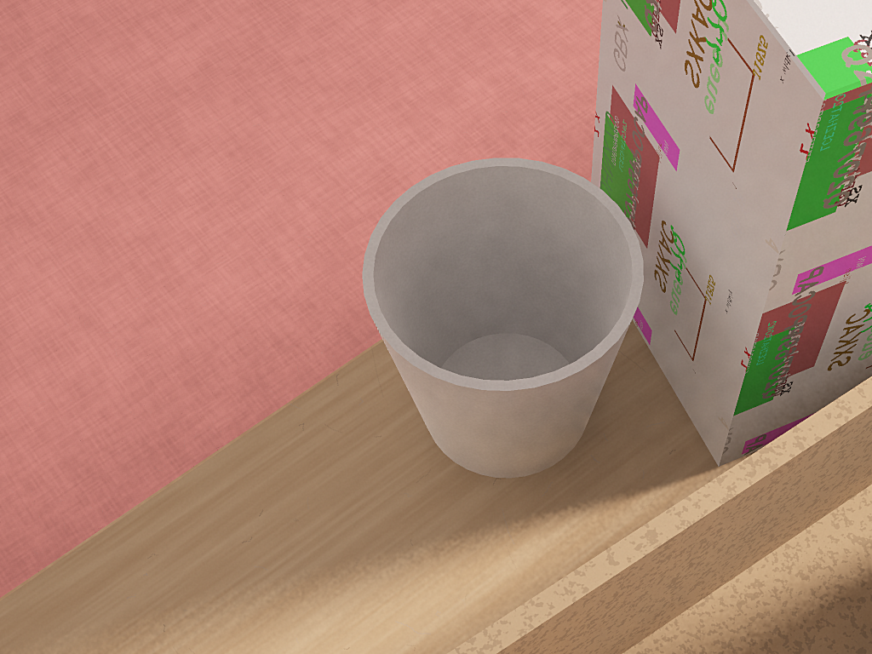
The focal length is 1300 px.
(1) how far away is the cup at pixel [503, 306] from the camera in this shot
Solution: Roughly 41.2 centimeters.
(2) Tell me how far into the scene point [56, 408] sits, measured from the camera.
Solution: 147.7 centimeters, roughly.
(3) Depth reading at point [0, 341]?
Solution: Depth: 152.9 centimeters.
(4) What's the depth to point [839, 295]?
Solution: Depth: 33.0 centimeters.
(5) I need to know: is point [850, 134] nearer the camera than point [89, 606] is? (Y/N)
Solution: Y
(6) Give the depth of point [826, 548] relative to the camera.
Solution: Looks like 37.8 centimeters.
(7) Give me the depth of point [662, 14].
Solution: Roughly 31.3 centimeters from the viewpoint.
